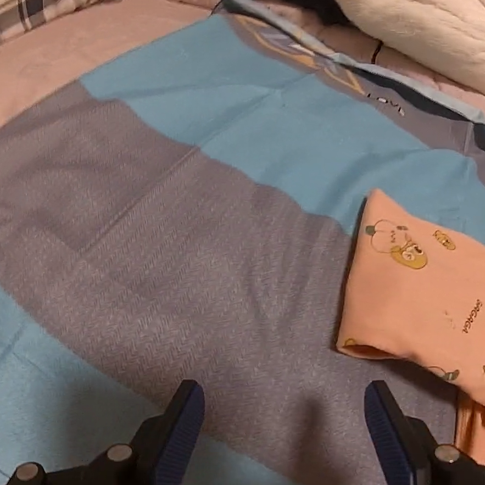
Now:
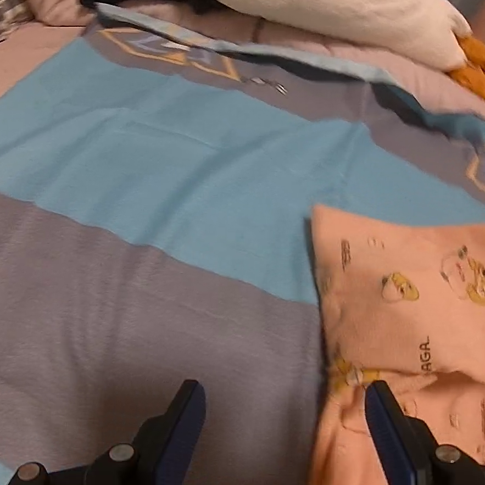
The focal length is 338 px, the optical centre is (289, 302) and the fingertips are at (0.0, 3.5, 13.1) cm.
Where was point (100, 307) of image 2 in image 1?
[283, 260]
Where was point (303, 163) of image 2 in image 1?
[431, 183]
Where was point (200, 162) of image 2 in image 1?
[354, 159]
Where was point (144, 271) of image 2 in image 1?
[325, 237]
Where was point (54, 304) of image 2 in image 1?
[231, 245]
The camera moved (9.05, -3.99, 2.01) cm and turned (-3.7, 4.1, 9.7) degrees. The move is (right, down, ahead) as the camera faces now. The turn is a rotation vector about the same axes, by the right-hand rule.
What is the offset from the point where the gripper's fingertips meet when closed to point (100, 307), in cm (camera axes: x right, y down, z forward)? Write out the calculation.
Same point in image 1: (283, 260)
Lens distortion: too large to triangulate
Depth ≈ 18.2 cm
Right of the camera ≈ -11.4 cm
Down from the camera ≈ 0.3 cm
From the fingertips = (right, down, depth) - fingertips = (-11.4, 0.3, 18.2) - (0.0, 3.5, 13.1) = (-11.4, -3.2, 5.1) cm
Is that point where the fingertips would close? no
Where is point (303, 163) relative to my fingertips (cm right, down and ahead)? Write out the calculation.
Same point in image 1: (431, 183)
Lens distortion: too large to triangulate
Depth ≈ 29.9 cm
Right of the camera ≈ 1.3 cm
Down from the camera ≈ -13.1 cm
From the fingertips = (right, down, depth) - fingertips = (1.3, -13.1, 29.9) - (0.0, 3.5, 13.1) = (1.3, -16.6, 16.8) cm
Is that point where the fingertips would close? no
